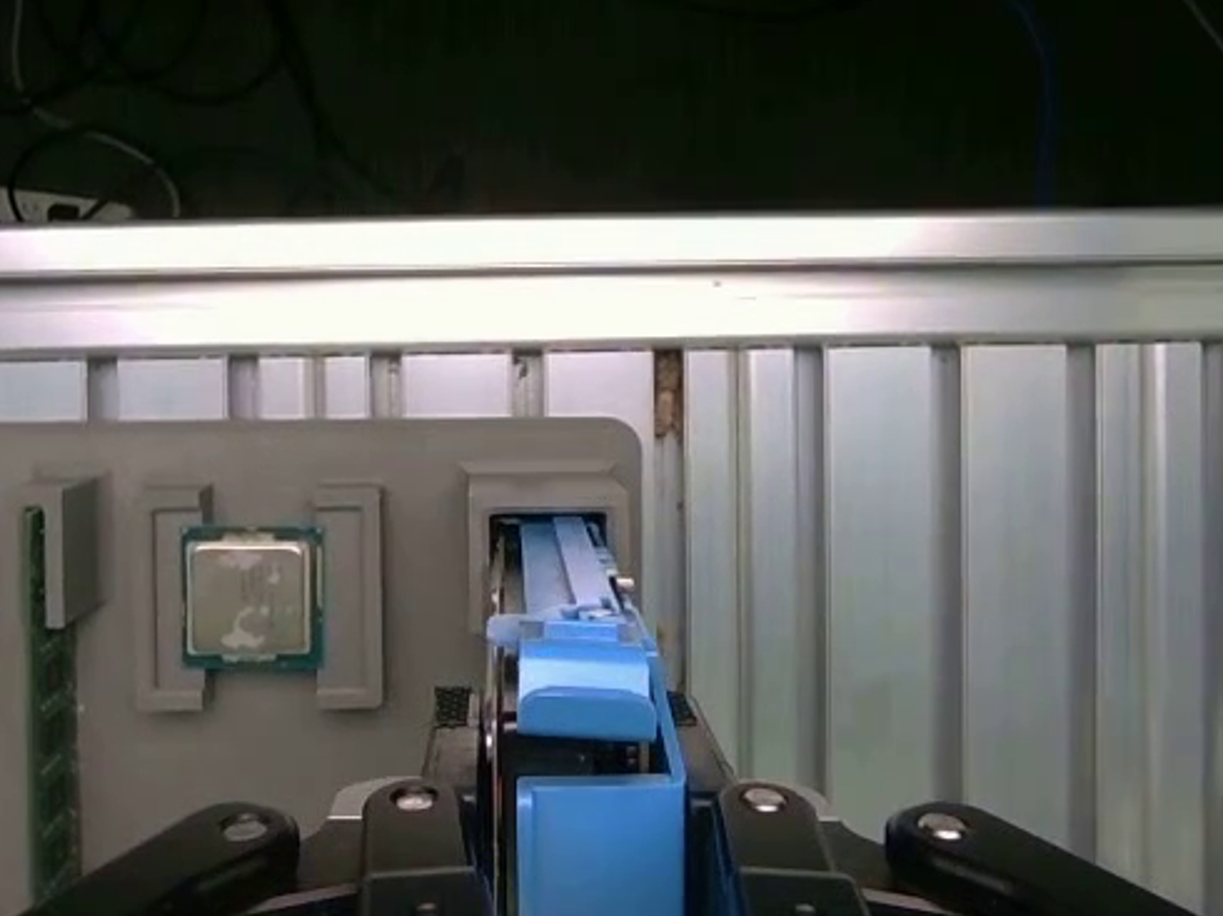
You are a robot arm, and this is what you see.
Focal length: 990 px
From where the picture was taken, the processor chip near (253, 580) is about 10 in away.
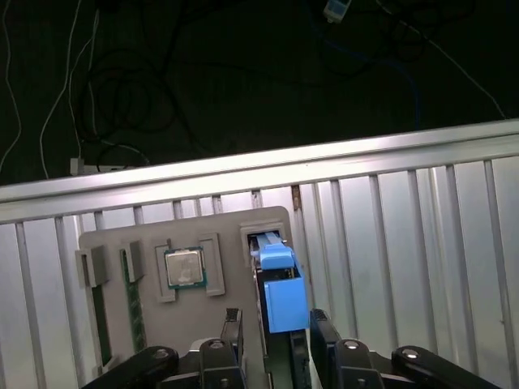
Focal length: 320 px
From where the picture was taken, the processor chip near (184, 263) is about 12 in away.
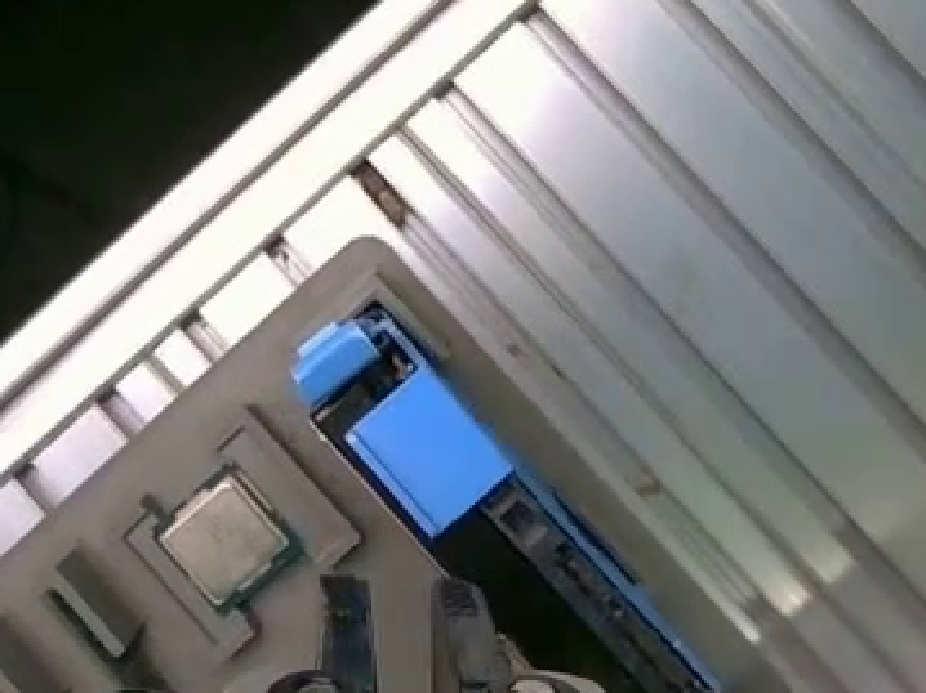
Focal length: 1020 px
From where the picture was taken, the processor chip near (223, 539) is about 13 in away.
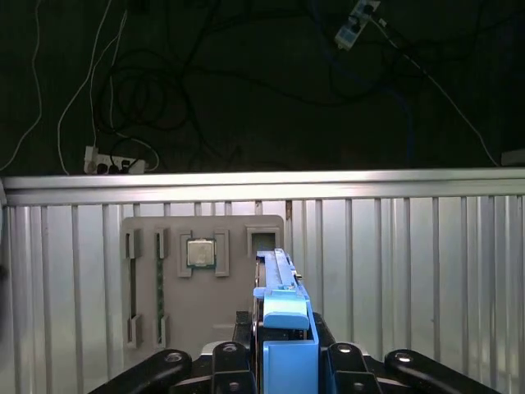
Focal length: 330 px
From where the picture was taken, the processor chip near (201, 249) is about 16 in away.
